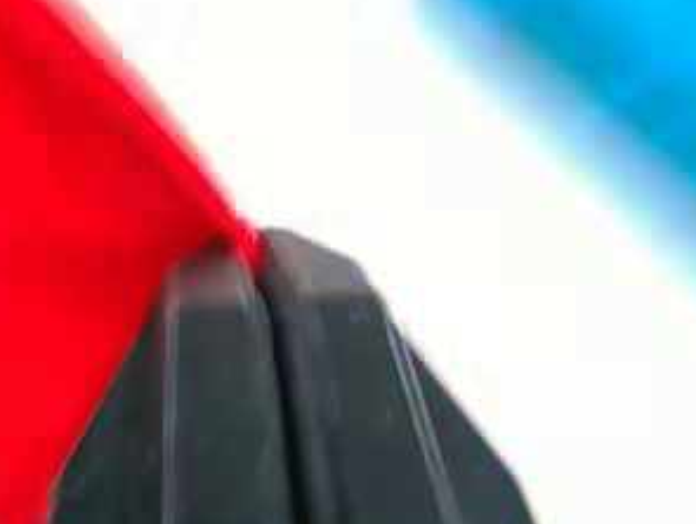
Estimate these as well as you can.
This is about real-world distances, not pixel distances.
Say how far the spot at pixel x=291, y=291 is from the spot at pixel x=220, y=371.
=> 0.5 inches
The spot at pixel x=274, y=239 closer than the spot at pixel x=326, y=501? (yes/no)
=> no
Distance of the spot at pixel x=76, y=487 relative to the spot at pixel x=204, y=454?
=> 0.3 inches
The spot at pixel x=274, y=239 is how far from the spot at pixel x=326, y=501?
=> 1.3 inches
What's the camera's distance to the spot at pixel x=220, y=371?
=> 2.7 inches
